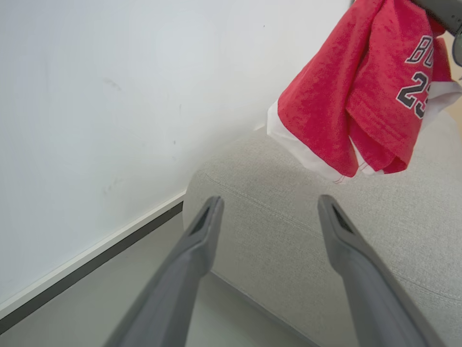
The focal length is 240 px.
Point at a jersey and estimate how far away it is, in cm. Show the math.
Pixel: (361, 91)
Endpoints: (317, 52), (419, 131)
Apparent size = √((419 − 317)² + (131 − 52)²) = 129 px
True size ≈ 12.3 cm
Distance = focal length × true size / apparent size = 240 × 12.3 / 129 = 22.9 cm
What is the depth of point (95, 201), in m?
0.53
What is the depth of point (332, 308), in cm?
36.4
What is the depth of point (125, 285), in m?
0.60
